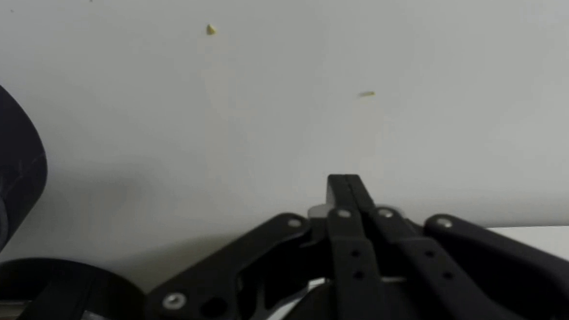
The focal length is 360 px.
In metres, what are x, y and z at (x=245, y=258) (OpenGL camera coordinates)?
(-0.011, -0.028, -0.101)

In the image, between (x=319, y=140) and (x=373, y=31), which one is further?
(x=319, y=140)

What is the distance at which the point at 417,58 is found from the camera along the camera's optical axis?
0.202m

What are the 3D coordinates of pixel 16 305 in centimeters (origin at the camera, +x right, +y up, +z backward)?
(-18.8, -10.2, -24.6)

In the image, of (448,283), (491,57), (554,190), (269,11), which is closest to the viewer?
(448,283)

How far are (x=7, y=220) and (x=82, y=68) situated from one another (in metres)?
0.095

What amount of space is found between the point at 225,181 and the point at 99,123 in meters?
0.087

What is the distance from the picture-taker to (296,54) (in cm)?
19.5

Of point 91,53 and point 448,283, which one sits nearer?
point 448,283

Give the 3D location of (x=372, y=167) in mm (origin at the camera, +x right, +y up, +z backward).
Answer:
(61, -5, -248)

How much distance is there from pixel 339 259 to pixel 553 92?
208 millimetres

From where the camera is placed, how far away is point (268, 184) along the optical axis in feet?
0.824

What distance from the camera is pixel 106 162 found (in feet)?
0.758

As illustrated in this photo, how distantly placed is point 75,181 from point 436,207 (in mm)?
263

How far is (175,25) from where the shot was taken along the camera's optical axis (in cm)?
18.2

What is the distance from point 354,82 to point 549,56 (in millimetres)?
111

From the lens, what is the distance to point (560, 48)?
20.4cm

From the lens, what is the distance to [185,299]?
85mm

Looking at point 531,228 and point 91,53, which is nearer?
point 91,53

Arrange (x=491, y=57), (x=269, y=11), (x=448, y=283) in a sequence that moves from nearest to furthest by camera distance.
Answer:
(x=448, y=283) → (x=269, y=11) → (x=491, y=57)

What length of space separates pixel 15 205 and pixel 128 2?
13.4cm

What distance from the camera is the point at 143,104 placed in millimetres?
208

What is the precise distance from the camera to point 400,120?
0.226m
